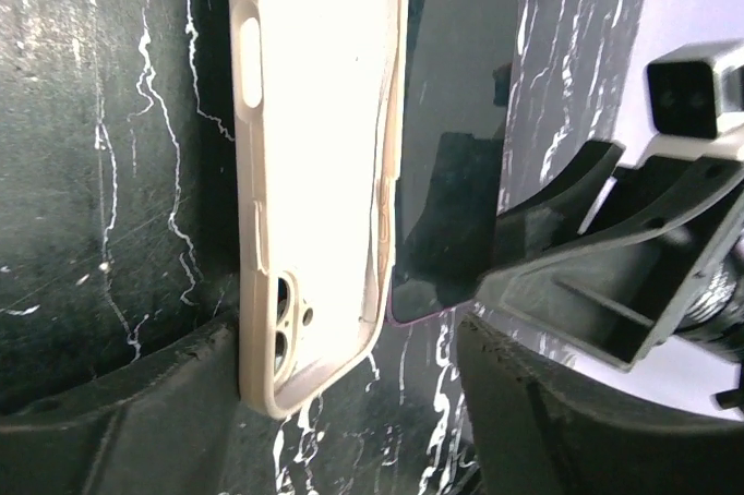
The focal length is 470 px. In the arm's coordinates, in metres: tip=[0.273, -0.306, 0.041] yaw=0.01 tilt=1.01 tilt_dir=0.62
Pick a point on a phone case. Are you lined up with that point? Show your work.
Phone case: at (319, 49)
Going straight down, the gripper lands at: (318, 310)
Gap right in the picture ~ 0.005 m
Gap up in the picture ~ 0.080 m
Picture right, in the arm's axes = (cos(yaw), sin(yaw)) = (cos(0.01), sin(0.01)) = (1.000, 0.010)
Picture up, in the arm's axes = (-sin(yaw), cos(yaw)) = (-0.010, 1.000)
Move = gap right * picture right + gap up * picture up = 0.005 * (1.000, 0.010) + 0.080 * (-0.010, 1.000) = (0.004, 0.080) m
Target = tip + move = (0.273, -0.306) + (0.004, 0.080) = (0.277, -0.226) m
Distance to move = sqrt(0.004**2 + 0.080**2) = 0.080 m
Lined up (within 0.02 m)? 0.080 >= 0.02, so no
